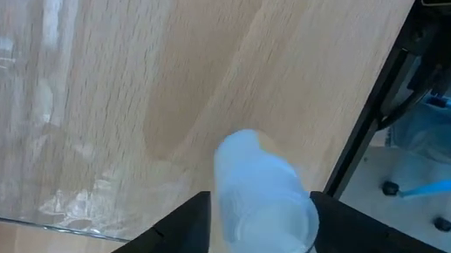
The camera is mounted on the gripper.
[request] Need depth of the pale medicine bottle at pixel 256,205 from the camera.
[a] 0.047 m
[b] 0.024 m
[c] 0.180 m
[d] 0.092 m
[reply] d
